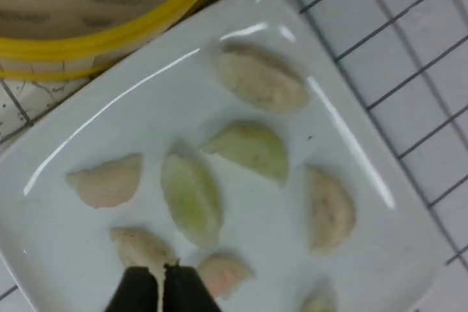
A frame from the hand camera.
(1) I'm curious, is the off-white dumpling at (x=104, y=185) wider than 5 cm? Return a boolean.
Solution: False
(2) To reach the basket at (x=30, y=0), does the off-white dumpling need to go left or right, judging by the image?
Solution: left
(3) Versus the plate at (x=156, y=106), is the basket at (x=30, y=0) further right or further left in the image?
Solution: left
